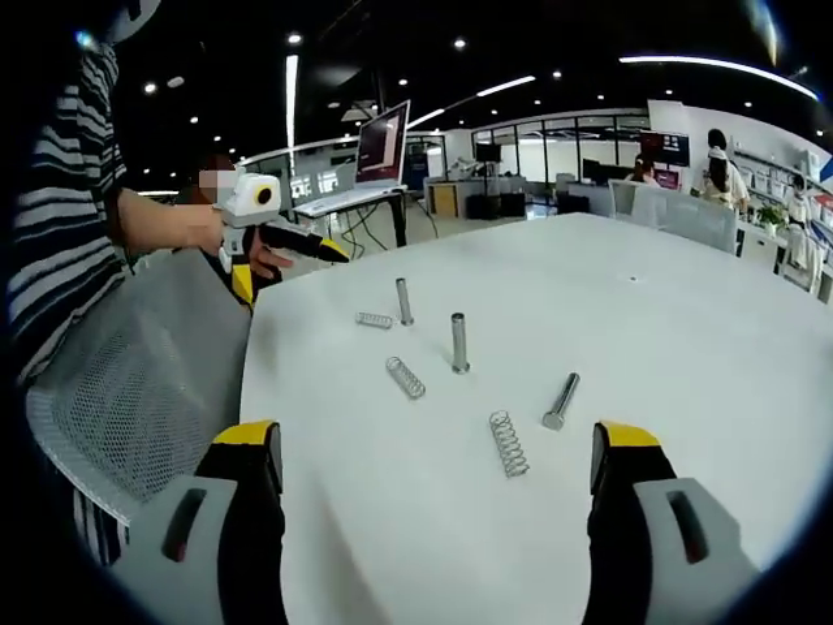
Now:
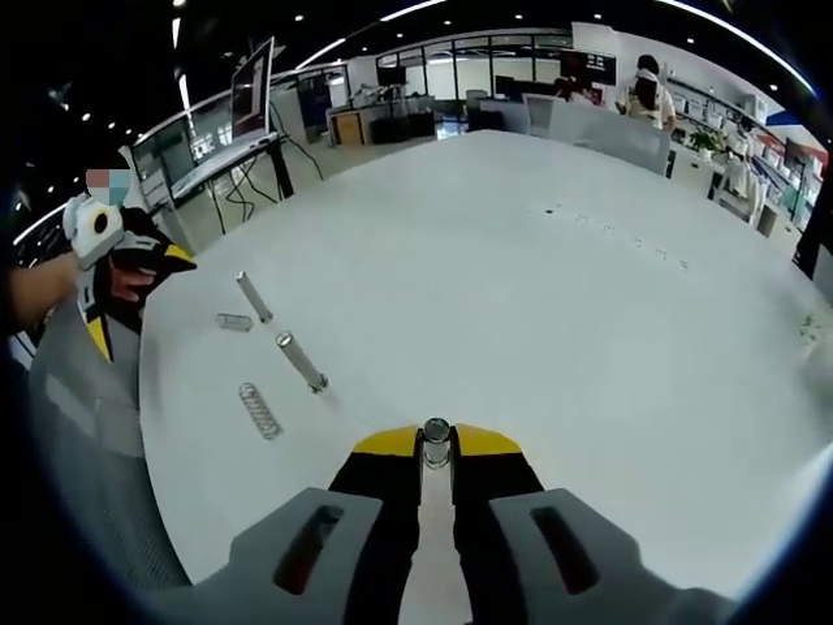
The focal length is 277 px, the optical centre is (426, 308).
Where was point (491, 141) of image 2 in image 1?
[582, 222]
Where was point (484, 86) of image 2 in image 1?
[572, 170]
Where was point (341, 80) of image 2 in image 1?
[438, 150]
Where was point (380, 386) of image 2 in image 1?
[514, 374]
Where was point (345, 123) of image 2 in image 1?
[441, 193]
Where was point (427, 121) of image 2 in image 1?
[518, 202]
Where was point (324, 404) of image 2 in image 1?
[466, 382]
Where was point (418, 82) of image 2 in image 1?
[511, 162]
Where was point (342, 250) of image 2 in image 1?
[472, 288]
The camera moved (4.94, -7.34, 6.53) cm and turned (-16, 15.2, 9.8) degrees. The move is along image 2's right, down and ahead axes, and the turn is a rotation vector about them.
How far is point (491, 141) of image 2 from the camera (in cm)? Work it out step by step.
In image 1: (582, 222)
Lens distortion: too large to triangulate
Depth ≈ 73.1 cm
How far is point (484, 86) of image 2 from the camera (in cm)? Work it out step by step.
In image 1: (572, 170)
Lens distortion: too large to triangulate
Depth ≈ 392.1 cm
